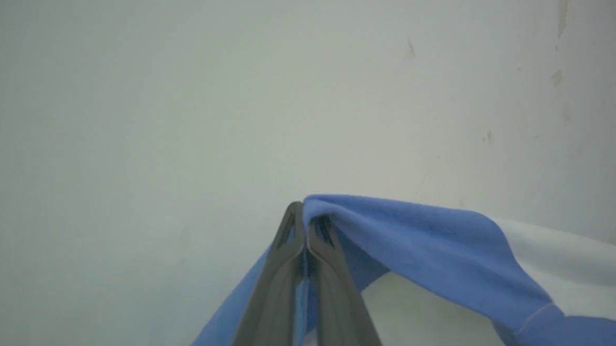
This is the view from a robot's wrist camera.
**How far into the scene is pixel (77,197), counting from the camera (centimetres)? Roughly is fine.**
Looks like 17 centimetres.

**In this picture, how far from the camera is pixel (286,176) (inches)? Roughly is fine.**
Maybe 7 inches.

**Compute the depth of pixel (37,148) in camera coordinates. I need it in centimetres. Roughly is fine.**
Close to 15 centimetres.

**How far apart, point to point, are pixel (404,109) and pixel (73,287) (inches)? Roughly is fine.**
That's roughly 11 inches.

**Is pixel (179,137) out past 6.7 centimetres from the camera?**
Yes

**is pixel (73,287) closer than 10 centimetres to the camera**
No

